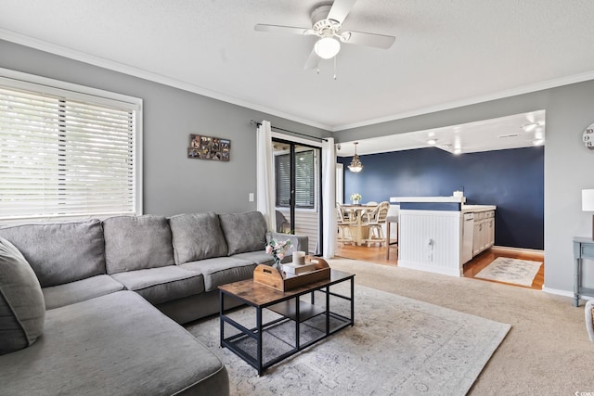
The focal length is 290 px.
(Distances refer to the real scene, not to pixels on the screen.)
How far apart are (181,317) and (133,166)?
1.66m

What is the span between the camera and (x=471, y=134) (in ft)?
16.6

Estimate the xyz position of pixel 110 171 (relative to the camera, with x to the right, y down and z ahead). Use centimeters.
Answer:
(-186, -27, 290)

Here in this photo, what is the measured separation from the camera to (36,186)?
98.2 inches

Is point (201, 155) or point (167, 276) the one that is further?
point (201, 155)

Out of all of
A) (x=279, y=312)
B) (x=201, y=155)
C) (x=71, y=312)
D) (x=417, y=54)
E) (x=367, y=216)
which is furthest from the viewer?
(x=367, y=216)

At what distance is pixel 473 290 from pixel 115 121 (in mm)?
4373

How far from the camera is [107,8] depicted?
2039 mm

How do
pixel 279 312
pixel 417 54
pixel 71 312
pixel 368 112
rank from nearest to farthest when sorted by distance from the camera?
pixel 71 312, pixel 279 312, pixel 417 54, pixel 368 112

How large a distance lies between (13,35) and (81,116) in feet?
2.36

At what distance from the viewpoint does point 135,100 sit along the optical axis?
9.95 ft

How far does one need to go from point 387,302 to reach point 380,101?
2640mm

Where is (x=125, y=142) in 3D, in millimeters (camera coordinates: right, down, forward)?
(-1776, -578, 3010)

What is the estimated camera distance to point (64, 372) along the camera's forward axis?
106cm

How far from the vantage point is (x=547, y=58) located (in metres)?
2.75

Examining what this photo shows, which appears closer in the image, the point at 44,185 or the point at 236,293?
the point at 236,293

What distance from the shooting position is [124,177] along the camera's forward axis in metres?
3.00

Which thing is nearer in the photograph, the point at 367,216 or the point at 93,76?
the point at 93,76

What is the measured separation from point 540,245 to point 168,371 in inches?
283

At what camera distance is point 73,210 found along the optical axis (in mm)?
2691

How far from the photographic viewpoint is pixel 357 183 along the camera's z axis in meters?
8.30

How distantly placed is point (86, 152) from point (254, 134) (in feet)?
6.64

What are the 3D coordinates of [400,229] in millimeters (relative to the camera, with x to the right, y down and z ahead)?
(1687, 514, 4730)
